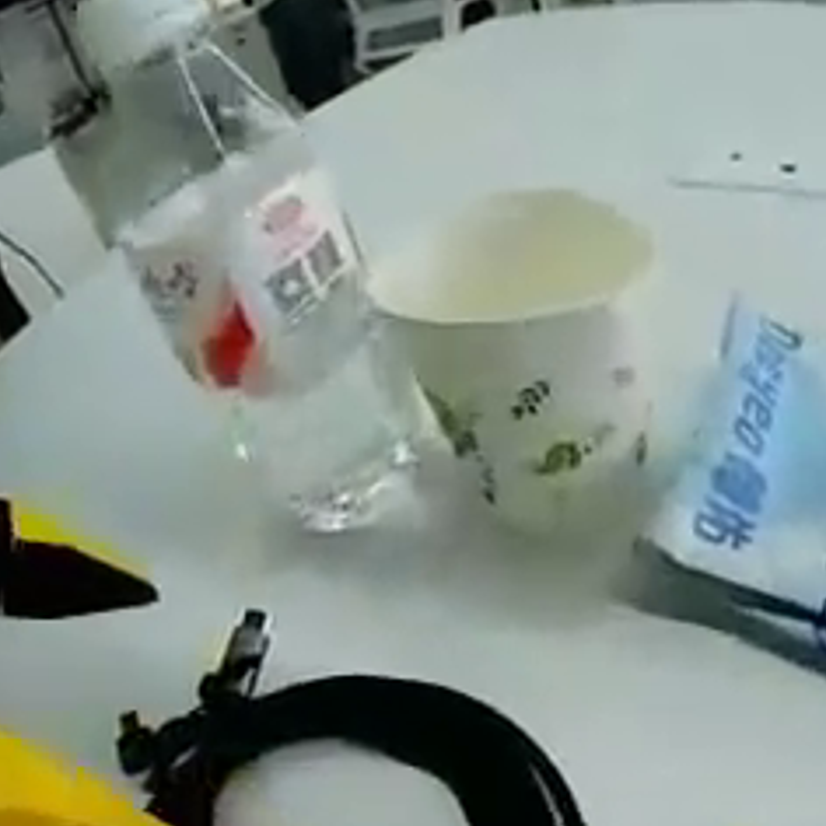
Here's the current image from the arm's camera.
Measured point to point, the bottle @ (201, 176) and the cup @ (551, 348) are 3.7 inches apart.
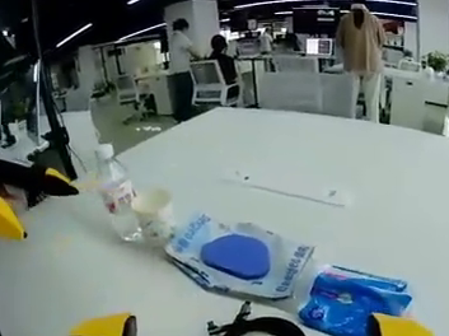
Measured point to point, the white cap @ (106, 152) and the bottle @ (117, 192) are 2.7 inches apart.
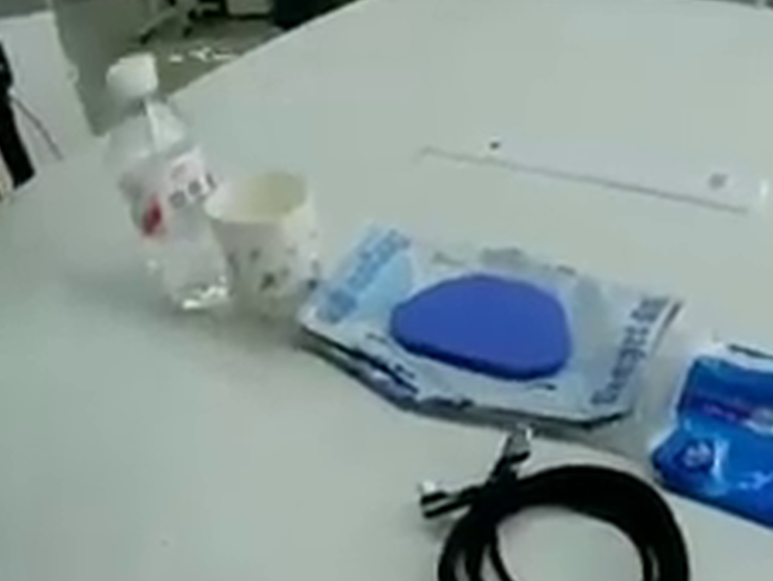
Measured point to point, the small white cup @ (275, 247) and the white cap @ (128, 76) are 5.7 inches apart.
